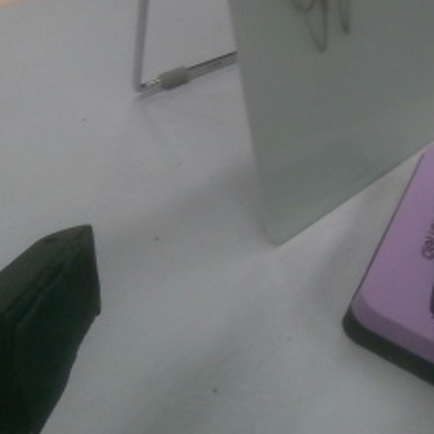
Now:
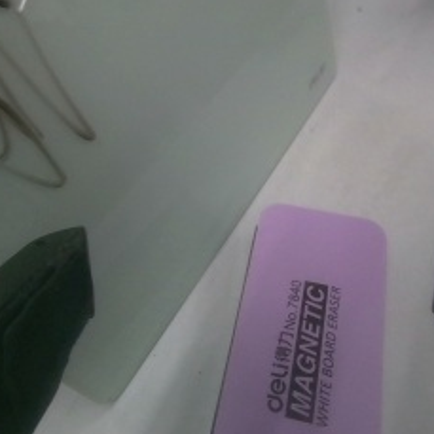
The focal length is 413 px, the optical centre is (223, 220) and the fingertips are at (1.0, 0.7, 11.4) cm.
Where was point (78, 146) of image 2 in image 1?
[339, 31]
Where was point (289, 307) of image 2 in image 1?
out of view
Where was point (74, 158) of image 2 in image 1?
[334, 37]
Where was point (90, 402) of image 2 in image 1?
[260, 238]
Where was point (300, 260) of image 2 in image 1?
out of view
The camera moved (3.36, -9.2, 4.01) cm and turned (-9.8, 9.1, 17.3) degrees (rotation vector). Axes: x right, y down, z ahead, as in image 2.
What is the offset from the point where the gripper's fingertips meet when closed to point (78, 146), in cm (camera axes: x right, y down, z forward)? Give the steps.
In image 1: (339, 31)
Lens distortion: small
Corrected for the turn = (339, 31) rotated by (9.8, -9.1, -17.3) degrees = (203, -76)
Disparity in y = -76 − 146 = -222 px
Pixels from centre = -76 − 220 = -296 px
Depth = (focal length × move down − pixels from centre × move ahead) / disparity = (413 × (-9.2) − (-296) × 4.01) / (-222) = (-3799.6 − (-1186.96)) / (-222) = -2612.64 / (-222) = 11.8 cm
Right of the camera = (x − centre x) × depth / focal length = (78 − 223) × 11.8 / 413 = -4.1 cm
Down from the camera = (y − centre y) × depth / focal length = (146 − 220) × 11.8 / 413 = -2.1 cm
Offset = (right, down, depth) − fingertips = (-4.1, -2.1, 11.8) − (1.0, 0.7, 11.4) = (-5.1, -2.8, 0.4) cm
Between the fingers? no
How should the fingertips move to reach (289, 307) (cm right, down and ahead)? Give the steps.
In image 1: out of view, so can't triangulate
Estimated depth ≈ 14.4 cm
Right of the camera = (x − centre x) × depth / focal length = (289 − 223) × 14.4 / 413 = 2.3 cm
Down from the camera = (y − centre y) × depth / focal length = (307 − 220) × 14.4 / 413 = 3.0 cm
Offset = (right, down, depth) − fingertips = (2.3, 3.0, 14.4) − (1.0, 0.7, 11.4) = (1.3, 2.3, 3.0) cm
Between the fingers? no
